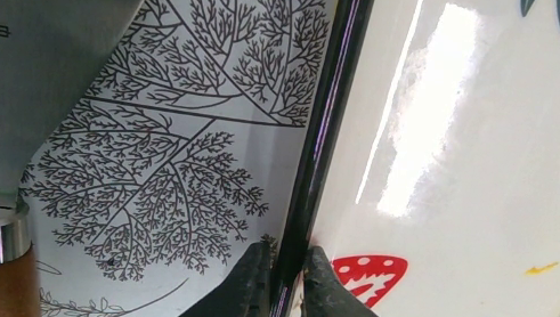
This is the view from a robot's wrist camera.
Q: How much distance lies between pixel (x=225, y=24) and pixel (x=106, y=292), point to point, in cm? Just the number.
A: 9.1
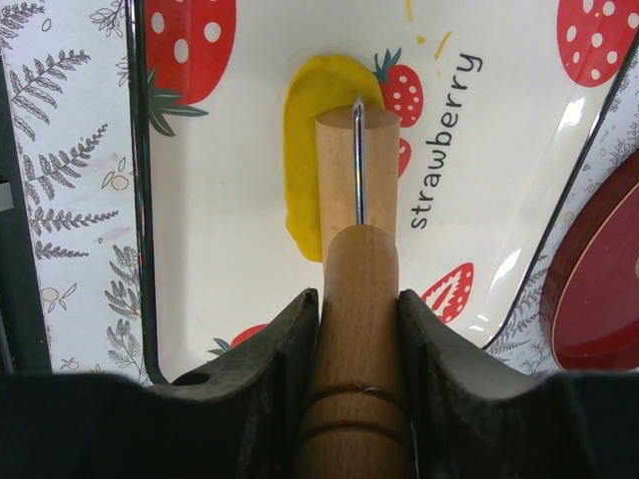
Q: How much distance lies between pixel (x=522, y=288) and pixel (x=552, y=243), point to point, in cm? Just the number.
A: 4.9
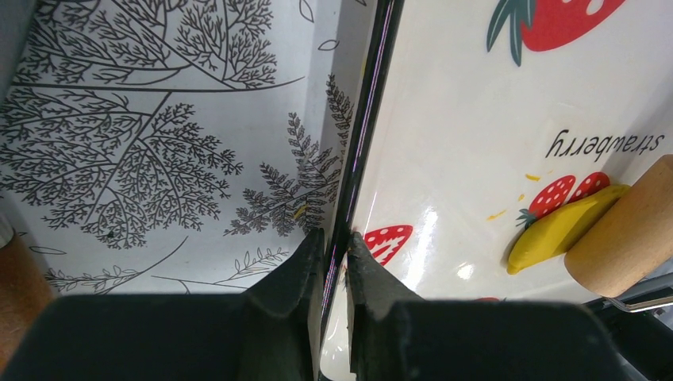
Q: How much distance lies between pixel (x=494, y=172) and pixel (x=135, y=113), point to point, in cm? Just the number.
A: 15.6
